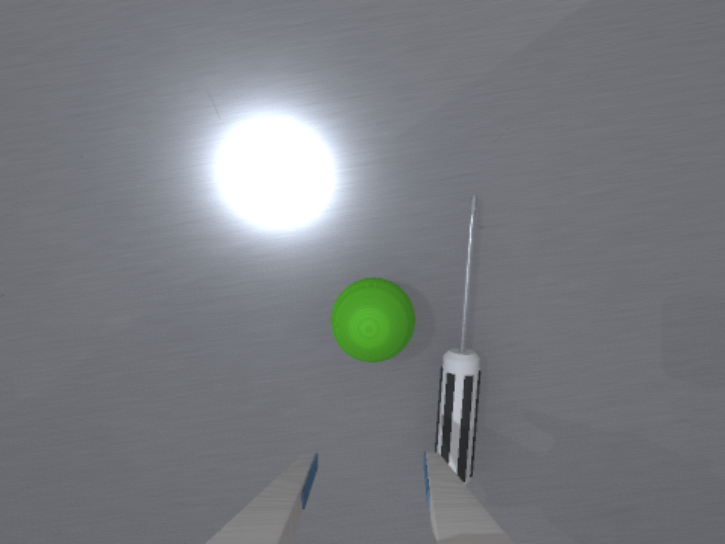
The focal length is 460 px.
Looking through the camera, the screwdriver seen at 459,387 is about 23.4 centimeters away.
The estimated depth of the ball seen at 373,319 from the camera is 21.3 centimeters.
A straight line from the ball seen at 373,319 to the screwdriver seen at 459,387 would be 6.2 centimeters long.
In this image, the depth of the point at 180,351 is roughly 27.2 centimeters.
Seen from the camera, the point at 485,287 lies at a depth of 24.7 centimeters.
A string stretched from the point at 180,351 to the point at 580,355 would measure 22.5 centimeters.
Looking through the camera, the point at 707,52 is about 22.1 centimeters away.
